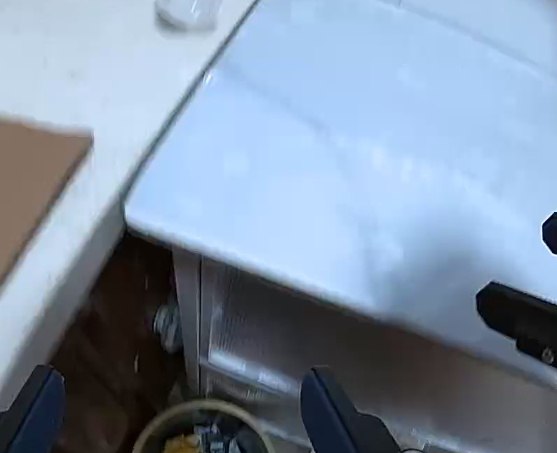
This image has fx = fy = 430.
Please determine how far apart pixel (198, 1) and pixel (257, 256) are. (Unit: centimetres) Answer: Around 30.1 cm.
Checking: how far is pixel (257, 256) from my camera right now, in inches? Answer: Around 10.1 in.
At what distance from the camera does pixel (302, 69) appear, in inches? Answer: Around 14.2 in.
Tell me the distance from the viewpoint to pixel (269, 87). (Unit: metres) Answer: Around 0.340 m.
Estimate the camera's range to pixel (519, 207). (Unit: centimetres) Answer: Around 32.3 cm.
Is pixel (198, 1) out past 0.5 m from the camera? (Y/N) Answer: N.
